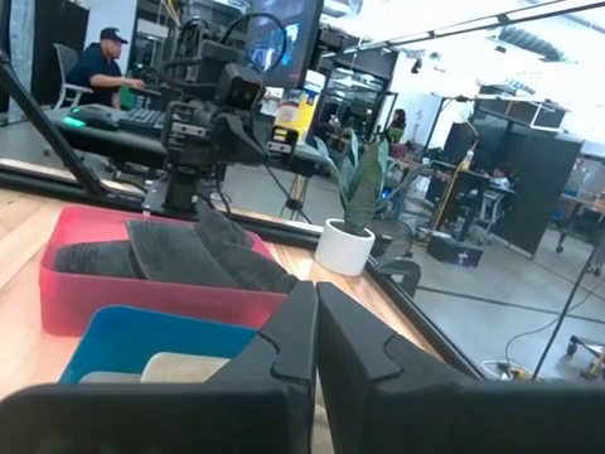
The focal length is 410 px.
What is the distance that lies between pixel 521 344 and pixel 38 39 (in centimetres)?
453.6

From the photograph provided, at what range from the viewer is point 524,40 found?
4217 mm

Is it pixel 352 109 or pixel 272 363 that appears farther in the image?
pixel 352 109

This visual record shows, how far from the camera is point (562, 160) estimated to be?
3.975 metres

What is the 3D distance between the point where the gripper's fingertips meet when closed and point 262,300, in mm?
285

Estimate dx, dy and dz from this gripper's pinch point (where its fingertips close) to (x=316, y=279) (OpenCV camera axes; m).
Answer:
(0.019, 0.068, 0.576)

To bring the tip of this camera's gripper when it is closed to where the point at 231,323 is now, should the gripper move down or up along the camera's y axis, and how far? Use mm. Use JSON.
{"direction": "down", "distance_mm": 72}

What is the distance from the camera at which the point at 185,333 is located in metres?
0.348

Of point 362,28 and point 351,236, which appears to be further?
point 362,28

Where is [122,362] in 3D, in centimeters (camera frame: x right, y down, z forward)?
(-15.0, 11.3, 33.0)

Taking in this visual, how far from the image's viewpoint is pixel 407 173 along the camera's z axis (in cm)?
443.3

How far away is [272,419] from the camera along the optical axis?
1.37 inches

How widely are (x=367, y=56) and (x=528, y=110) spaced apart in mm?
1813

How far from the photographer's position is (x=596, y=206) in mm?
4075

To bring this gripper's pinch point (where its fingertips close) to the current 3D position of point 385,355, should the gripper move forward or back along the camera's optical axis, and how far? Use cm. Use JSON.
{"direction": "back", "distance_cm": 4.2}

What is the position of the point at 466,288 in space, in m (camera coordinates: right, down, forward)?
(1.406, 0.525, 3.576)

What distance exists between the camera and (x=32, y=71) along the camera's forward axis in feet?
11.272

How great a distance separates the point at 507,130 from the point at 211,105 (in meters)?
4.452

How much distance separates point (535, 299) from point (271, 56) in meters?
3.580

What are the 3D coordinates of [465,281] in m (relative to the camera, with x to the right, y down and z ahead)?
(1.447, 0.489, 3.709)

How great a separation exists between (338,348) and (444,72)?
509.9 centimetres

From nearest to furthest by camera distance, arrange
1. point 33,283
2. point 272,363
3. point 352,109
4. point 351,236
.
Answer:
point 272,363
point 33,283
point 351,236
point 352,109

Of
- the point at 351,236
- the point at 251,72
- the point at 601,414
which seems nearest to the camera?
the point at 601,414

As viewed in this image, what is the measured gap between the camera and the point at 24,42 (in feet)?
10.931

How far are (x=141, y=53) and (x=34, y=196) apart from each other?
394.7 cm

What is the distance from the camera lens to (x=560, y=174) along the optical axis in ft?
13.078

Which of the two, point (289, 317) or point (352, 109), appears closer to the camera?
point (289, 317)
